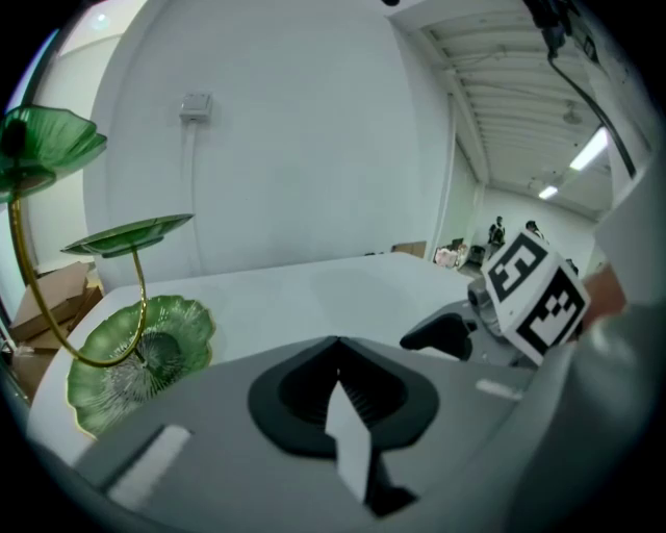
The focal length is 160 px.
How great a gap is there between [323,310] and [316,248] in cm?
40.0

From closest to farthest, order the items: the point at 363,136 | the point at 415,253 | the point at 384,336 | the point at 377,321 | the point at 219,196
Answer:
the point at 384,336 → the point at 377,321 → the point at 219,196 → the point at 363,136 → the point at 415,253

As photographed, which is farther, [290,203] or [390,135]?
[390,135]

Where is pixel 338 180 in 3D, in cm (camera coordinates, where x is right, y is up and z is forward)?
(2.3, 33.6, 62.2)

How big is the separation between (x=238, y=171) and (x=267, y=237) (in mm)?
240

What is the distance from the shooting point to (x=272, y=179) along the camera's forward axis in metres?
0.472

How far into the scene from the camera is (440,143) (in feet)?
3.561

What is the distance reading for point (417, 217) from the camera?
115.9 centimetres

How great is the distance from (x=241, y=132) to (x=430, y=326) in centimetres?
65.2

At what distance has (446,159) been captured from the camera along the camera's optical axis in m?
1.260

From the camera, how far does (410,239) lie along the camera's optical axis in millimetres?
1192

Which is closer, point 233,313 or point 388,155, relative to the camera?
point 233,313

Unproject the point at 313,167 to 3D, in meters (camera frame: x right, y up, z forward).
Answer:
(-0.073, 0.351, 0.540)

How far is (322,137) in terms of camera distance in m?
0.512

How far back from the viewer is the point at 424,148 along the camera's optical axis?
93.3 cm

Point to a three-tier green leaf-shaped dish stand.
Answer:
(134, 345)

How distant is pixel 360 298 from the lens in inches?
14.26

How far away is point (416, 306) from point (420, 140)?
3.930 feet
